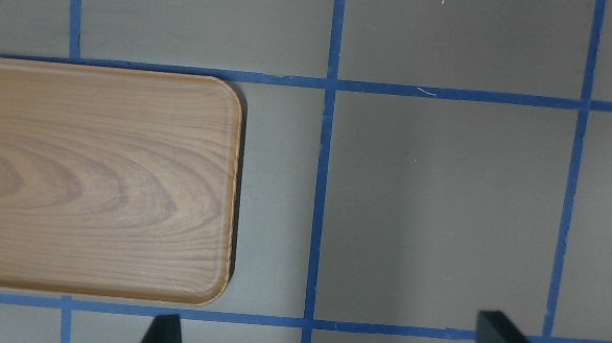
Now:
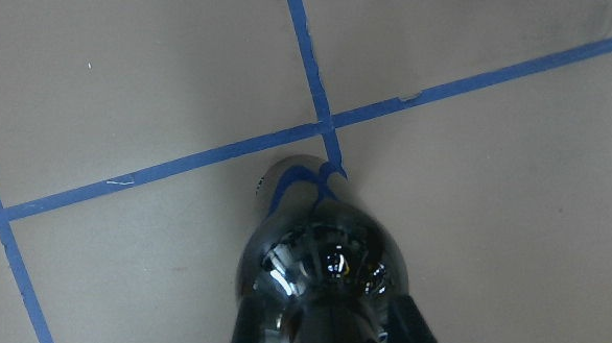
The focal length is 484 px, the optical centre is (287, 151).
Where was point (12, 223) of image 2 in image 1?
[337, 92]
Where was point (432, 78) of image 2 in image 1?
out of view
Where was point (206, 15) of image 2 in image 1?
out of view
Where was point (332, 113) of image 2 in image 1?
[592, 98]
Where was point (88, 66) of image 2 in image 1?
[441, 2]
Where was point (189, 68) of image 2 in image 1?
[509, 29]
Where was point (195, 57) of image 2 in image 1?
[516, 24]
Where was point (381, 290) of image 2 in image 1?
out of view
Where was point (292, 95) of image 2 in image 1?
[570, 75]
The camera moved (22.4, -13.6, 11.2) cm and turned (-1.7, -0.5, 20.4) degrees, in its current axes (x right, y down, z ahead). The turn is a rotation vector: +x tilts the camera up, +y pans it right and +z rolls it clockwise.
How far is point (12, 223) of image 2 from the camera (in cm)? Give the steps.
Match in image 1: (337, 92)
Lens distortion: small
With the camera's turn undone = (337, 92) rotated by (1.7, 0.5, -20.4) degrees = (315, 63)
Disparity in x = 315 - 12 = 303 px
Pixels from centre = 315 - 287 = 28 px
Depth = (focal length × move right - pixels from centre × move ahead) / disparity = (484 × 22.4 - 28 × 11.2) / 303 = (10841.6 - 313.6) / 303 = 10528 / 303 = 34.7 cm
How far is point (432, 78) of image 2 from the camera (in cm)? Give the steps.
Match in image 1: out of view, so can't triangulate
Depth by eye ≈ 34.3 cm
